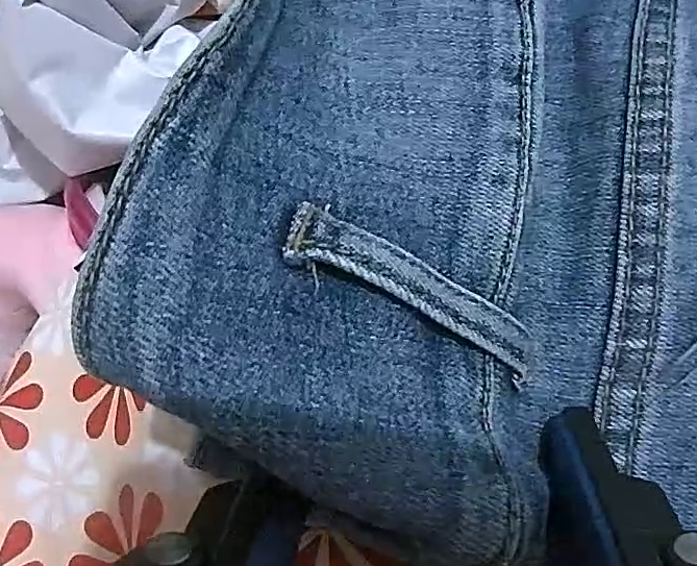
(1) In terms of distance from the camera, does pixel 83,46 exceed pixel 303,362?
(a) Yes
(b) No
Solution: (a) Yes
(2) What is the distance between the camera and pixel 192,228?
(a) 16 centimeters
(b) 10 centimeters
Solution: (b) 10 centimeters
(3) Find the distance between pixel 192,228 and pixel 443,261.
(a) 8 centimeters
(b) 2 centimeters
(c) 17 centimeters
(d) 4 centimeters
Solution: (d) 4 centimeters
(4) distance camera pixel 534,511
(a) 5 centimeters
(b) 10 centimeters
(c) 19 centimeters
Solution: (b) 10 centimeters
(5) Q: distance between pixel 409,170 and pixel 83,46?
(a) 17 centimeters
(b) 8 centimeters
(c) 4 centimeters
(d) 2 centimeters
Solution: (a) 17 centimeters
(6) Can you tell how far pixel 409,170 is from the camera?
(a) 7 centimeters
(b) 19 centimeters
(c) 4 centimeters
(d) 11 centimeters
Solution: (d) 11 centimeters
